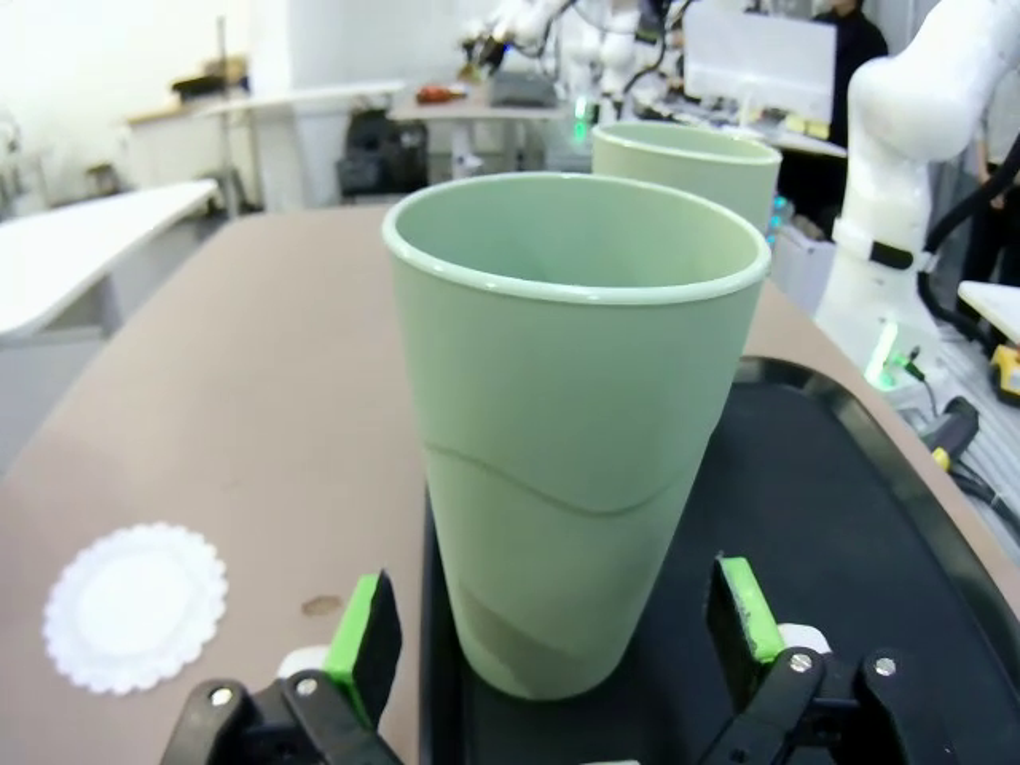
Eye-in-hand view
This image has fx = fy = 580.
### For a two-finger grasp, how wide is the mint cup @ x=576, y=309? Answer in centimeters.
6.9 cm, roughly.

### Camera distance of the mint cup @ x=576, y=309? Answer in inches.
3.6 in, roughly.

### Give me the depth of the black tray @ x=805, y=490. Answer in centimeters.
Approximately 27.9 cm.

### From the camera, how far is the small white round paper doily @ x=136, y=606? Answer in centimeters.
Roughly 20.8 cm from the viewpoint.

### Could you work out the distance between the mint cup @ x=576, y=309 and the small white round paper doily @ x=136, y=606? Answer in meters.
Approximately 0.235 m.

